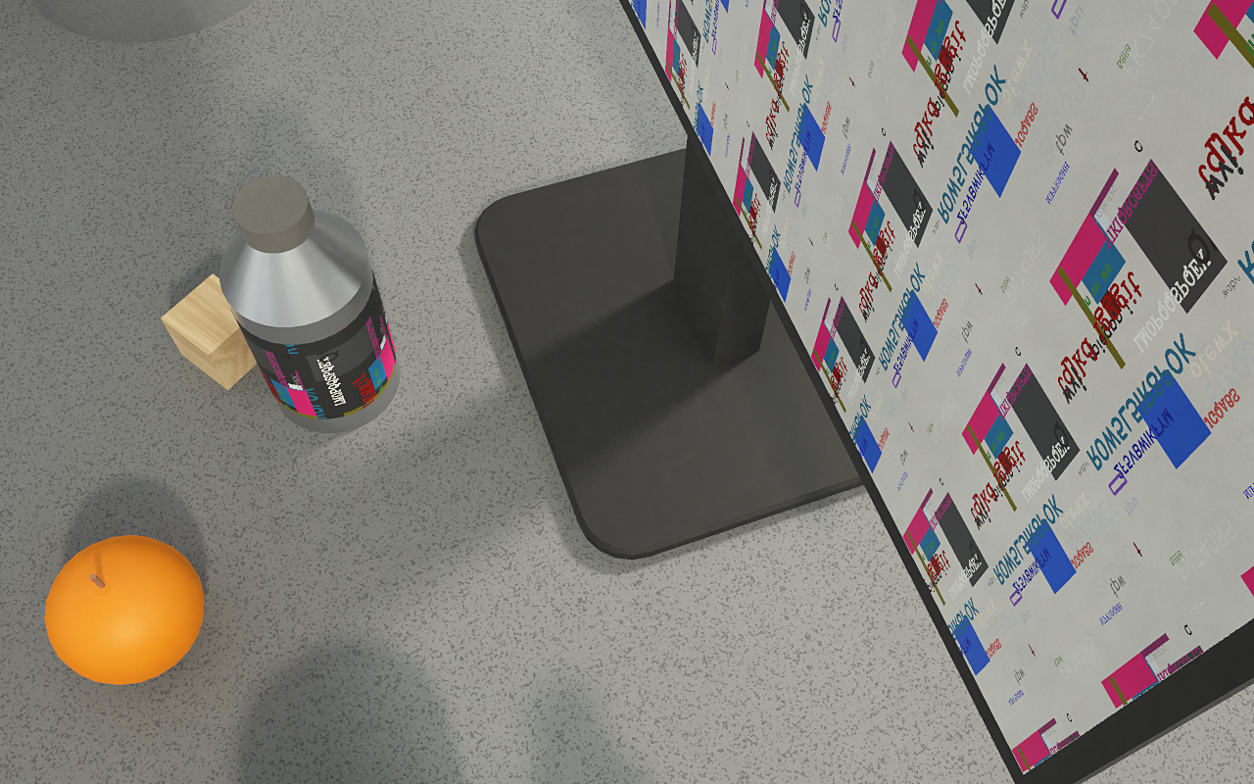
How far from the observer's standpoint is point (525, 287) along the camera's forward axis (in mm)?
613

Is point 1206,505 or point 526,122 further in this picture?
point 526,122

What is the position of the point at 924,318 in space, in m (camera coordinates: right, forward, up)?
(0.082, 0.328, 0.021)

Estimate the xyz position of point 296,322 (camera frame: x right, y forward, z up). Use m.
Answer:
(-0.139, 0.497, 0.029)

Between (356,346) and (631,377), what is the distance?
0.450 ft

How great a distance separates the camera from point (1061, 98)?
0.786 feet

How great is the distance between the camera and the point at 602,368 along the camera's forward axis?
590mm

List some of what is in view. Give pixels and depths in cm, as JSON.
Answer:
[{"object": "bottle", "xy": [309, 308], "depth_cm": 49.5}]

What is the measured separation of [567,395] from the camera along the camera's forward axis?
0.58 m

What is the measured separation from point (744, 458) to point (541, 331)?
122 mm

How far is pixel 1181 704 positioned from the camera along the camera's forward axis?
0.863ft

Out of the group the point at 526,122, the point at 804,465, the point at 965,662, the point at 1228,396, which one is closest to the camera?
the point at 1228,396

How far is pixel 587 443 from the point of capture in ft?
1.87

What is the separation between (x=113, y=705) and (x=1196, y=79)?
48.5 centimetres

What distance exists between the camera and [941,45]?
27.8 cm

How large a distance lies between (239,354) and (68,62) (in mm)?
252

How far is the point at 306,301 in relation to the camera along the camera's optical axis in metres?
0.49

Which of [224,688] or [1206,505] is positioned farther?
[224,688]
